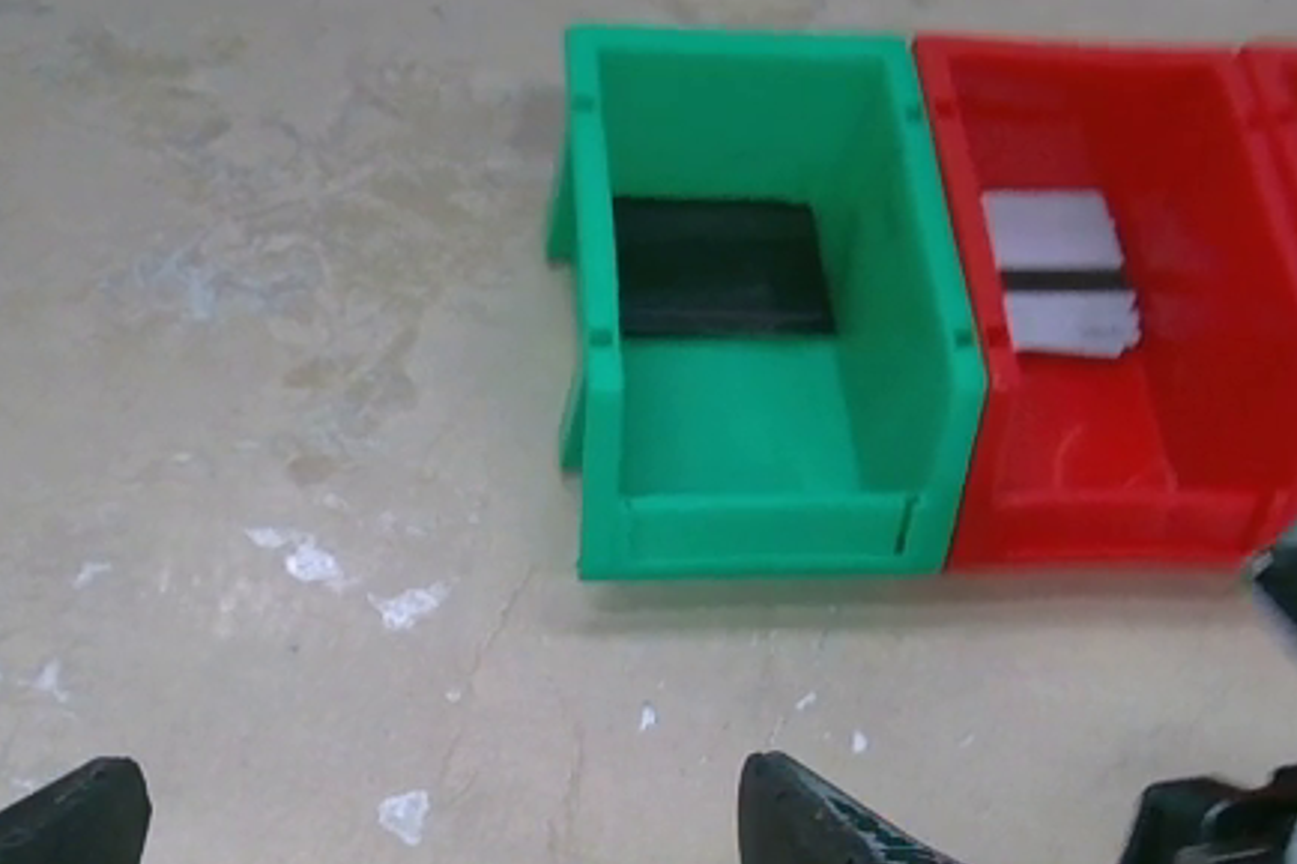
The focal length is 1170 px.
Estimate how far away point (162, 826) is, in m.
0.359
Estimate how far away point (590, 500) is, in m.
0.354
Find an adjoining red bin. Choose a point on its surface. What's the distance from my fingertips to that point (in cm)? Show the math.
Where the fingertips would meet: at (437, 786), depth: about 14.8 cm
Adjoining red bin: at (1175, 452), depth: about 42.6 cm
Forward = object depth - fingertip depth = 42.6 - 14.8 = 27.8 cm
Right of the fingertips: about 25.7 cm
Down from the fingertips: about -7.6 cm
Straight-line distance = sqrt(forward^2 + right^2 + down^2) = sqrt(27.8^2 + 25.7^2 + (-7.6)^2) = 38.6 cm
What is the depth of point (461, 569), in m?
0.398
